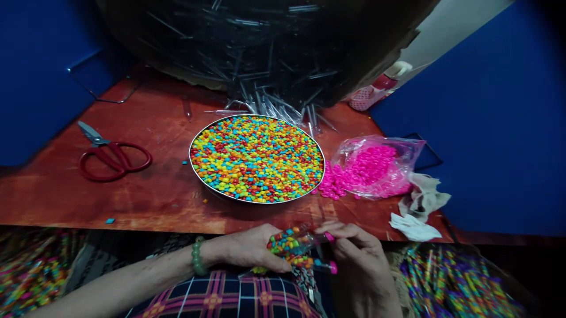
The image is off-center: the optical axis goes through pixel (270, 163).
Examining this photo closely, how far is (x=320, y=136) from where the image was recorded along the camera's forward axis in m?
0.451

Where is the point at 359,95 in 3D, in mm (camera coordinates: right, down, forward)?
(367, -370, 570)

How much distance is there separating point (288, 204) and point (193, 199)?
19.0cm

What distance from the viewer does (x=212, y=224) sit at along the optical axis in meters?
0.245

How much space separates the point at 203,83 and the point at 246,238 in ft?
1.785

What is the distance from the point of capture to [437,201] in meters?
0.344

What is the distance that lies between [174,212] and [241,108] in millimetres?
395

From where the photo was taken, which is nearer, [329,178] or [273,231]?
[273,231]

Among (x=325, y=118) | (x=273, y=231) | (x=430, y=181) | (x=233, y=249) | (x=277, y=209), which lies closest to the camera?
(x=233, y=249)

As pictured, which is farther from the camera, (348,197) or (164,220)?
(348,197)

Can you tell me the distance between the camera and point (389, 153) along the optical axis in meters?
0.415

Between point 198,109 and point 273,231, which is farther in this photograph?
point 198,109

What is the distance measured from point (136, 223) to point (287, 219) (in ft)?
0.842

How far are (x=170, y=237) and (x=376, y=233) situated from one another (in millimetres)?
498

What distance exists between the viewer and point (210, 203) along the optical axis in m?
0.261

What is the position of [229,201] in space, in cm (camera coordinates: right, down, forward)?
(-8.0, 10.1, 27.1)

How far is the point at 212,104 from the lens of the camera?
0.404 metres

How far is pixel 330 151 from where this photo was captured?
16.85 inches

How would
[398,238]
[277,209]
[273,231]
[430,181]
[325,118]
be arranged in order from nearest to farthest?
1. [273,231]
2. [277,209]
3. [398,238]
4. [430,181]
5. [325,118]

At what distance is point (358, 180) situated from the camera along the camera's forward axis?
1.223 ft

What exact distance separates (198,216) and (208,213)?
17 millimetres

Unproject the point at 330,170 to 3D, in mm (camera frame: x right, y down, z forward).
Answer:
(160, 29, 365)

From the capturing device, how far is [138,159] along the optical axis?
0.272 metres
